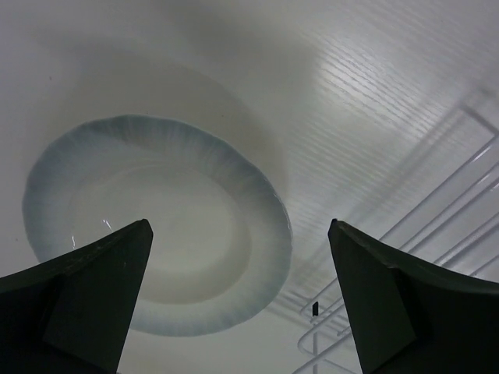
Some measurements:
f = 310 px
Fingertips: closer than 2.4 inches to the white bowl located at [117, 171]?
Options: No | Yes
No
